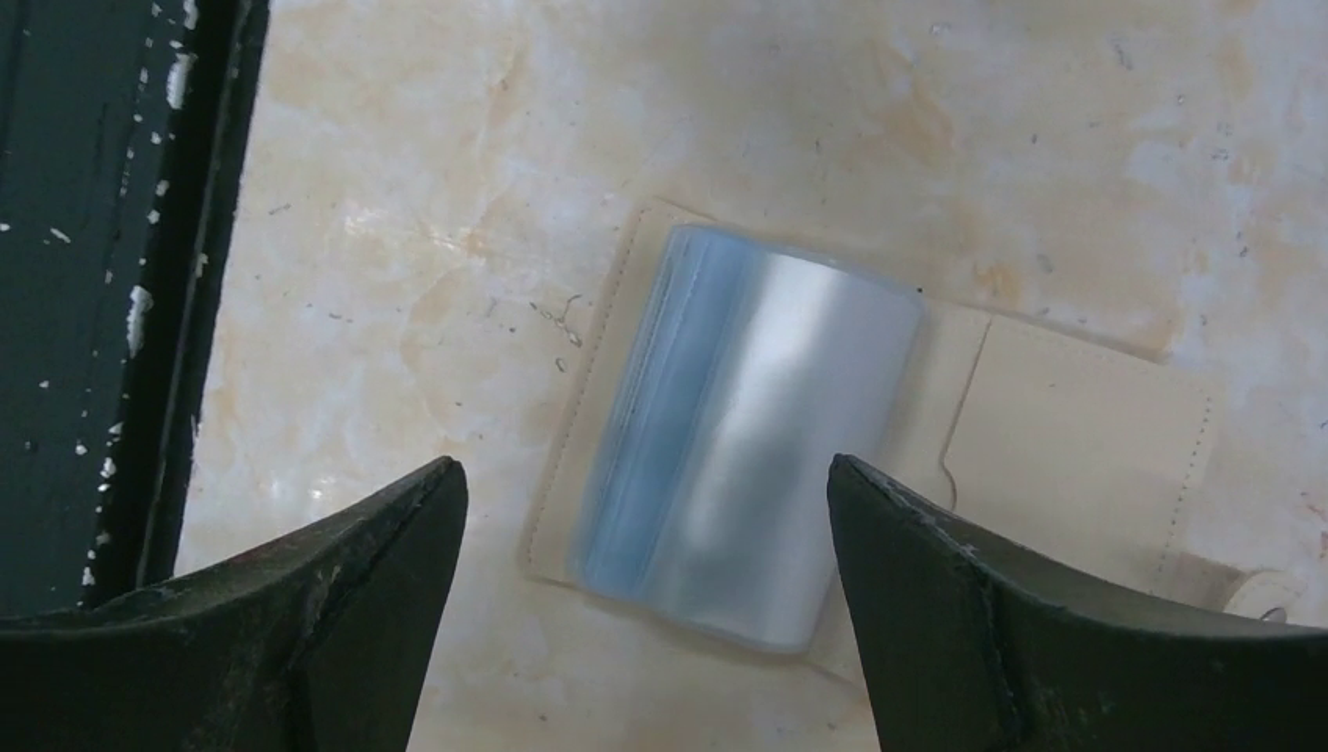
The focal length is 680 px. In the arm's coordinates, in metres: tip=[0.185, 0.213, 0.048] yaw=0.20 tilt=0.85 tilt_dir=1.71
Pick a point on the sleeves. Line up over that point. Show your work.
Sleeves: at (736, 455)
Going straight down, the gripper lands at: (642, 458)
Error right in the image: about 0.025 m
Error up in the image: about 0.000 m
Image right, in the arm's axes = (cos(yaw), sin(yaw)) = (cos(0.20), sin(0.20)) = (0.980, 0.199)
Image up, in the arm's axes = (-sin(yaw), cos(yaw)) = (-0.199, 0.980)
Move = error right * image right + error up * image up = 0.025 * (0.980, 0.199) + 0.000 * (-0.199, 0.980) = (0.025, 0.005) m
Goal = tip + move = (0.185, 0.213) + (0.025, 0.005) = (0.210, 0.218) m
Distance to move = sqrt(0.025^2 + 0.005^2) = 0.025 m
Lined up to begin with (within 0.02 m)? 0.025 >= 0.02, so no
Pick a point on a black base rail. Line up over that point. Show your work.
Black base rail: at (93, 282)
Going straight down, the gripper lands at: (642, 458)
Error right in the image: about -0.145 m
Error up in the image: about 0.045 m
Image right, in the arm's axes = (cos(yaw), sin(yaw)) = (cos(0.20), sin(0.20)) = (0.980, 0.199)
Image up, in the arm's axes = (-sin(yaw), cos(yaw)) = (-0.199, 0.980)
Move = error right * image right + error up * image up = -0.145 * (0.980, 0.199) + 0.045 * (-0.199, 0.980) = (-0.151, 0.015) m
Goal = tip + move = (0.185, 0.213) + (-0.151, 0.015) = (0.034, 0.228) m
Distance to move = sqrt((-0.151)^2 + 0.015^2) = 0.152 m
Lined up to begin with (within 0.02 m)? 0.152 >= 0.02, so no
